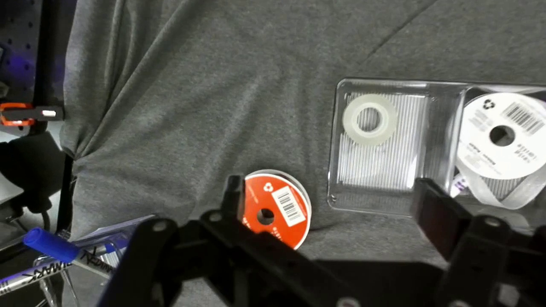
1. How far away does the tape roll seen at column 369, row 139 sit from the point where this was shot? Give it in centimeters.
34.7 cm.
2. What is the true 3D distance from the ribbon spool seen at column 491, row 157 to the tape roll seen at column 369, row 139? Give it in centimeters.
12.2 cm.
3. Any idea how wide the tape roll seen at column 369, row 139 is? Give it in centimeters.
5.9 cm.
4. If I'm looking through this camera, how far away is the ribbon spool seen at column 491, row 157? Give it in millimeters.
323 mm.
